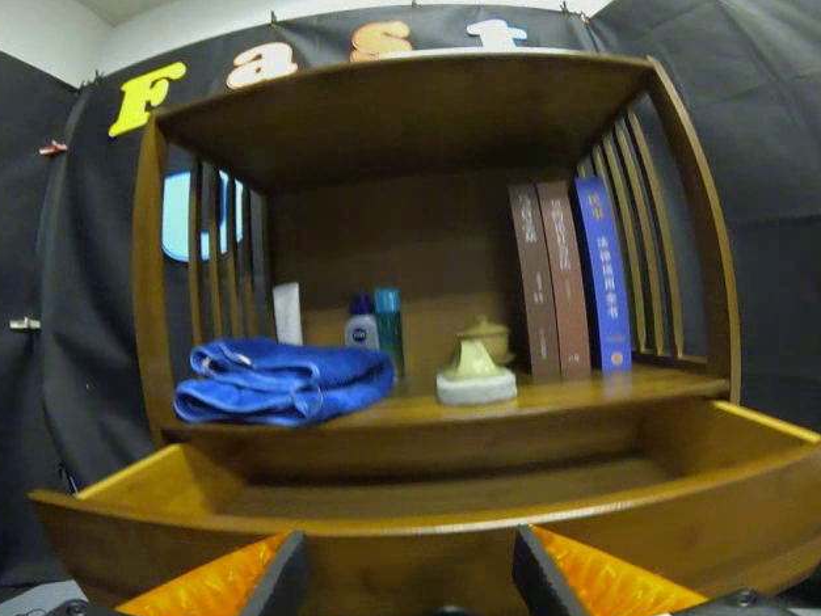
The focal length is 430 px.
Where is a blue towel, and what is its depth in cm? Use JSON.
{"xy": [287, 385], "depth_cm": 36.0}
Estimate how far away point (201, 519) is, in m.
0.17
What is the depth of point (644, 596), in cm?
8.1
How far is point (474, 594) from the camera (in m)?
0.16
